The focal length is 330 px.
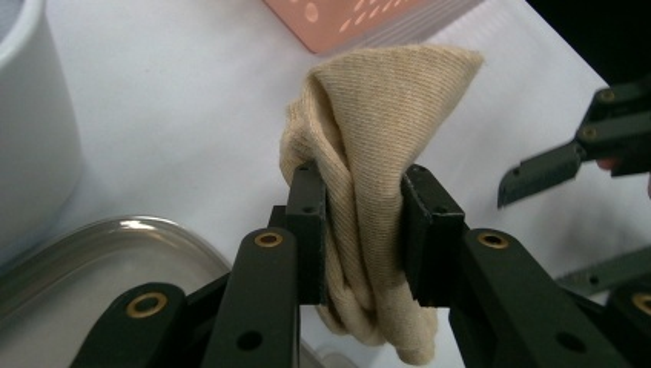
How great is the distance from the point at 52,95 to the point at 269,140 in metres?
0.094

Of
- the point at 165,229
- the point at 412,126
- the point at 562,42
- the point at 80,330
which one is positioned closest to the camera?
the point at 412,126

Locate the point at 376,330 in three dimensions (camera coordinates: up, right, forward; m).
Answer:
(-0.045, 0.016, 0.101)

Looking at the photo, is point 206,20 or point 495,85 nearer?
point 206,20

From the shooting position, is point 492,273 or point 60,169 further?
point 60,169

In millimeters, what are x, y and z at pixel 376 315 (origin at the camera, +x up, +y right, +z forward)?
(-39, 16, 97)

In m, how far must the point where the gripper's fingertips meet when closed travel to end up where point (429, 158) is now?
0.109

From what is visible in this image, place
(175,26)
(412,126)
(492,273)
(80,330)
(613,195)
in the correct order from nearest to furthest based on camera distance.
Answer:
1. (492,273)
2. (412,126)
3. (80,330)
4. (175,26)
5. (613,195)

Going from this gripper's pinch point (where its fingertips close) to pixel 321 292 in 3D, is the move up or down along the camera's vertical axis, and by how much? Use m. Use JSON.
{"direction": "down", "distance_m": 0.020}

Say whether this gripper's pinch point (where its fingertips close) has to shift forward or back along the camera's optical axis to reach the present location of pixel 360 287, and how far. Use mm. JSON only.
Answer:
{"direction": "back", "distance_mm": 18}

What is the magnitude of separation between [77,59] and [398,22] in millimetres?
206

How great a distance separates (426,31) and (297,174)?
22.2cm

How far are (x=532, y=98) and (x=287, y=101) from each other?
237 millimetres

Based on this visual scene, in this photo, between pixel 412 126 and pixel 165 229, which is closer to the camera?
pixel 412 126

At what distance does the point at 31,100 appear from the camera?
6.8 centimetres

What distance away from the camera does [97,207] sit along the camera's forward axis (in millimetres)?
120

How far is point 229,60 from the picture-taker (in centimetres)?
17.1

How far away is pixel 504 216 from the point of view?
8.43 inches

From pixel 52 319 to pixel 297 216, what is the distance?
0.090 metres

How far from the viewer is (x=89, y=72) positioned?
138 mm

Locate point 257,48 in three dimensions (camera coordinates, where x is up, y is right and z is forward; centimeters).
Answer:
(7.4, -3.7, 18.2)

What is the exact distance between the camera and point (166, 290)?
0.059 m

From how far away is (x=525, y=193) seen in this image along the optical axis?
15.5cm

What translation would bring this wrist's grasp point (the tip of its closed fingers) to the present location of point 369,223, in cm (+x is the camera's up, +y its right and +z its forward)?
(-0.4, 0.1, -2.4)

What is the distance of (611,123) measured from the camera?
0.478ft

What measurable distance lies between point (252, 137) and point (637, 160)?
7.25 inches

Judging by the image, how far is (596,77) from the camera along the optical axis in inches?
14.99
